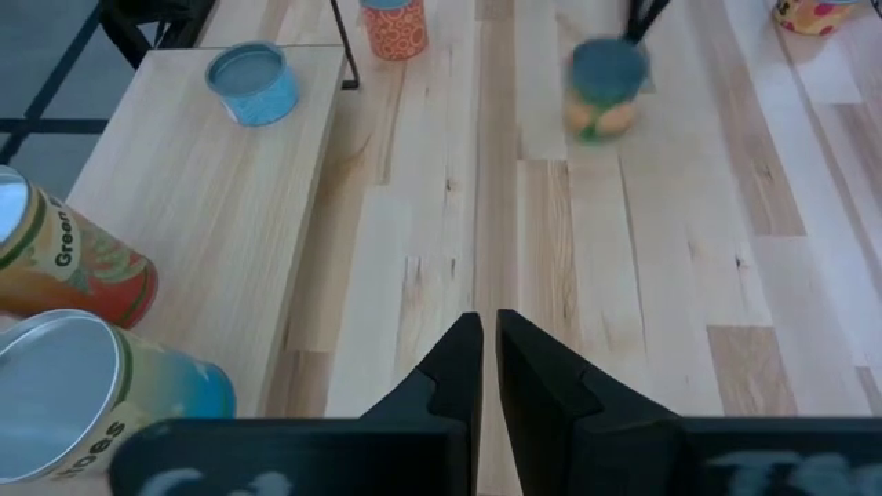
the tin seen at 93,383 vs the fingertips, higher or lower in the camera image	Lower.
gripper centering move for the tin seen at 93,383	Left by 6 in, then down by 2 in.
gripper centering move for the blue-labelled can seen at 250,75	Left by 7 in, then up by 3 in.
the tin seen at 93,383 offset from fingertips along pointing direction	2 in.
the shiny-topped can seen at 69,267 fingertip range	10 in.
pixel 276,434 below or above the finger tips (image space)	Below.
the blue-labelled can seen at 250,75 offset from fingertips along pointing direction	11 in.
